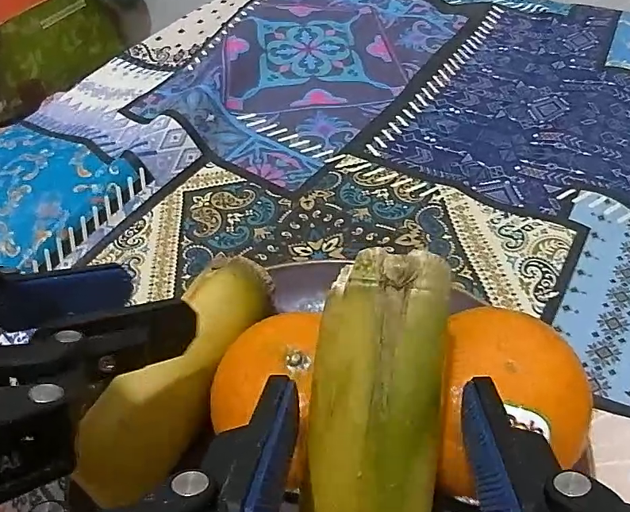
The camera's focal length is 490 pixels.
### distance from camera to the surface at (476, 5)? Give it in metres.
0.430 metres

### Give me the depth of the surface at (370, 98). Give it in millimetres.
363 millimetres

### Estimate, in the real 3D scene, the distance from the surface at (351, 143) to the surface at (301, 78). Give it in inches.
3.4 inches

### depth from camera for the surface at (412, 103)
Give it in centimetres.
35.2 centimetres

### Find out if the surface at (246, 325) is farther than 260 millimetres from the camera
Nope

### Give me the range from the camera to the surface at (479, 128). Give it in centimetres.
32.3 centimetres

